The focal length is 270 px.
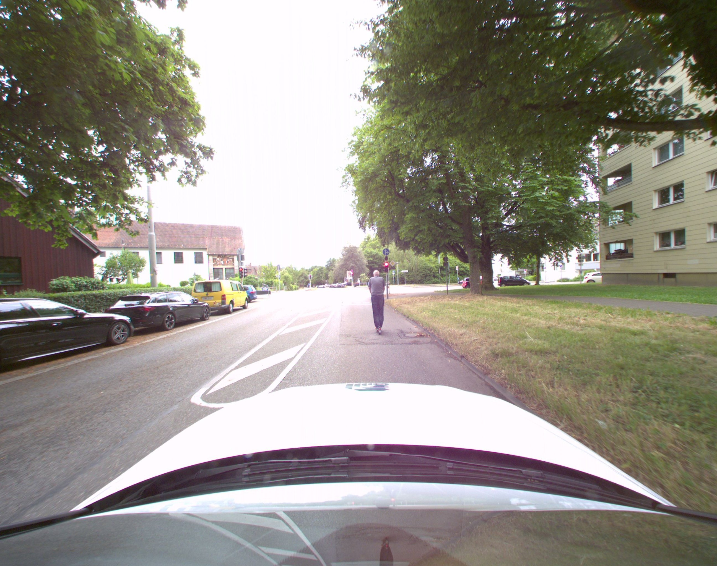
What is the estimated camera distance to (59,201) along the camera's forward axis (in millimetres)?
6518

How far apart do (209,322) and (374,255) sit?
60778 mm

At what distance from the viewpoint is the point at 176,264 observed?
50224mm

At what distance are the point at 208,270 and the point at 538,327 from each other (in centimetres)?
5787

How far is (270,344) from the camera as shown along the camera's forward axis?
268 inches

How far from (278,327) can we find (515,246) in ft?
71.0

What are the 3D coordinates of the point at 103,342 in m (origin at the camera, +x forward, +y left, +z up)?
(7.09, 6.87, -1.59)

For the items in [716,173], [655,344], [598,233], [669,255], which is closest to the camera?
[716,173]

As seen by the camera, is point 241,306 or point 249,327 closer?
point 249,327

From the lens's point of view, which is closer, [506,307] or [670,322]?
[670,322]

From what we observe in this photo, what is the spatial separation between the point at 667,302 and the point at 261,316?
15.9 meters

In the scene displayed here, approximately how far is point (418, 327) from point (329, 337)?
10.0 feet

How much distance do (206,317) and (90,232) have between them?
5186 mm

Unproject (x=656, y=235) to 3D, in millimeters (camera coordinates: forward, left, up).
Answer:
(17055, -18626, 2908)

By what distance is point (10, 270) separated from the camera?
13.5 metres

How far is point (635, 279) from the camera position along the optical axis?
18.8 metres

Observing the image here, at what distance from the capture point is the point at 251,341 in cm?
734

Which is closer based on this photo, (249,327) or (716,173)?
(716,173)

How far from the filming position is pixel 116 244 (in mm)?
45905

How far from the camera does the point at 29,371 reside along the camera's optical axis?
5.25 metres

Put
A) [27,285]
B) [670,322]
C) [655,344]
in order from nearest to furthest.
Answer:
[655,344]
[670,322]
[27,285]

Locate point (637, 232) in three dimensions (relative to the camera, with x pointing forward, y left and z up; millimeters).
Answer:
(18361, -18763, 3337)

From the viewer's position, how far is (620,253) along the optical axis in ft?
66.1
